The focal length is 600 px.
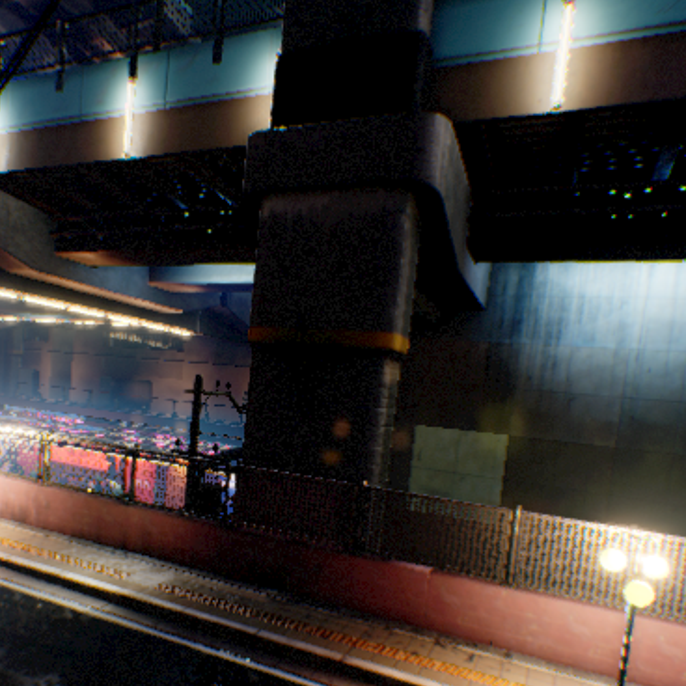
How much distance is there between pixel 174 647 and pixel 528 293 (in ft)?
53.6

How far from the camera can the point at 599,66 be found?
12.4 meters

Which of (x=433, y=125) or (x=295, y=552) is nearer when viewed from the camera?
(x=295, y=552)

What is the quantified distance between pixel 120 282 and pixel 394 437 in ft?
41.3

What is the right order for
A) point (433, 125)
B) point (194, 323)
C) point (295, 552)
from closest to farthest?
point (295, 552) → point (433, 125) → point (194, 323)

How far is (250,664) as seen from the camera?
26.0 feet

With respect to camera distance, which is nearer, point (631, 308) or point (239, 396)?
point (631, 308)

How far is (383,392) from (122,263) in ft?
44.5

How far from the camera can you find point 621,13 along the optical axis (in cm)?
1233

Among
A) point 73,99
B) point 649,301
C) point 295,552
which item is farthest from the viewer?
point 649,301

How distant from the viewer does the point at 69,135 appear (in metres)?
16.3

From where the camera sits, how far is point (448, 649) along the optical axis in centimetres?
907

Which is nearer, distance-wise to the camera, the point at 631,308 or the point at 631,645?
the point at 631,645

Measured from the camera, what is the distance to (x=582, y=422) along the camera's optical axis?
1986cm

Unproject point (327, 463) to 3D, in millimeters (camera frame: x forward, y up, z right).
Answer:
(12287, -2550, -373)

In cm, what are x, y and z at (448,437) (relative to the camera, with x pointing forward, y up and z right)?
(2101, -336, 348)

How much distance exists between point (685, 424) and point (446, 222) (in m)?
10.8

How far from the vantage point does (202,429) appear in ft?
123

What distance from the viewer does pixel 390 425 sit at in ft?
42.9

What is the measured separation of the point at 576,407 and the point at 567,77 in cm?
1065

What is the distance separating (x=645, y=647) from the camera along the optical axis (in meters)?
8.80

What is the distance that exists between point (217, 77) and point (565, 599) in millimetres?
13302

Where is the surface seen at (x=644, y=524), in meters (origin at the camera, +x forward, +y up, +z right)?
(18.99, -5.63, 8.90)
